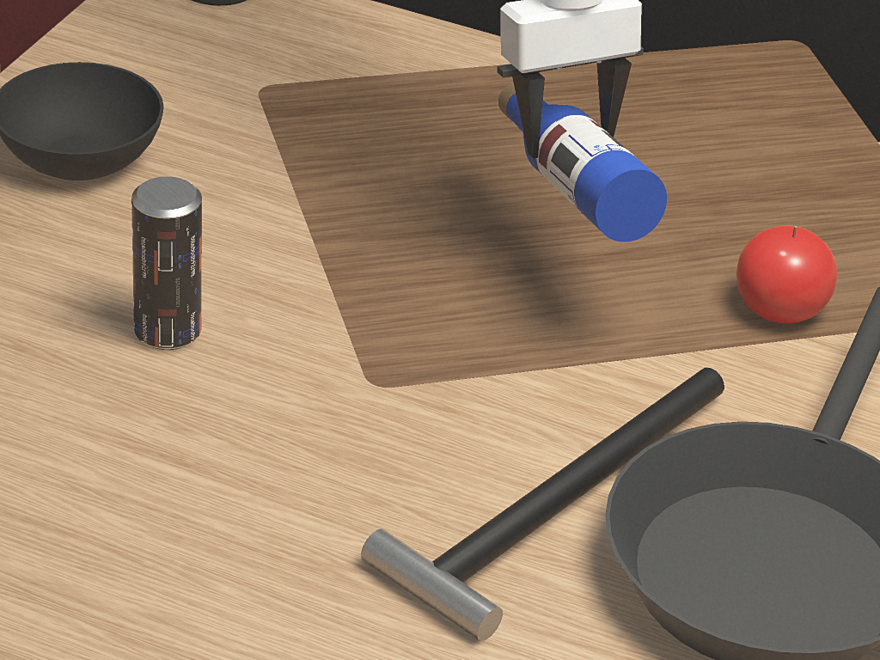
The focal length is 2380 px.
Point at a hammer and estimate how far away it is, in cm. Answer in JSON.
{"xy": [528, 513], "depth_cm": 171.1}
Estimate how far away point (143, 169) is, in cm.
206.7
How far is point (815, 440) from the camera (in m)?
1.769
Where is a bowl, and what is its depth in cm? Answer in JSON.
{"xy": [79, 119], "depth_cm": 210.4}
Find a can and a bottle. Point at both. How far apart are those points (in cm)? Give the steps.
Can: pixel (167, 262), depth ~ 181.4 cm
Bottle: pixel (593, 170), depth ~ 181.9 cm
Difference across the image ~ 33.2 cm
Depth difference = 181.9 - 181.4 = 0.5 cm
Total distance = sqrt(difference across the image**2 + depth difference**2) = sqrt(33.2**2 + 0.5**2) = 33.2 cm
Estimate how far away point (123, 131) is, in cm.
209.2
